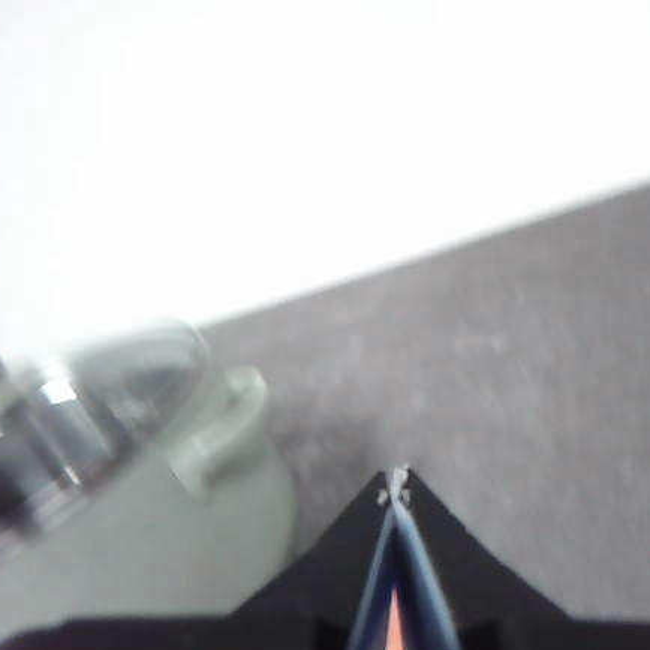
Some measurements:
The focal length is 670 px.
* **the lid at (21, 486) side relative to gripper (left/right):** Left.
* **axial distance tip to the lid at (21, 486):** 9.9 inches.
